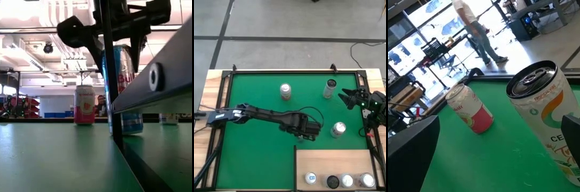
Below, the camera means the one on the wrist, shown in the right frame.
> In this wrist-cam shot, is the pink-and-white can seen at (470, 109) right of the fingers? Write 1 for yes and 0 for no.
0
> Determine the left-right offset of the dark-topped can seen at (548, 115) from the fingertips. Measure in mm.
Probably 46 mm to the right.
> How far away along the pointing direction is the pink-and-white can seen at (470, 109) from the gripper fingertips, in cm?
27.1 cm.
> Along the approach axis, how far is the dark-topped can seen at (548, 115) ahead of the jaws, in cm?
Something like 5.2 cm.
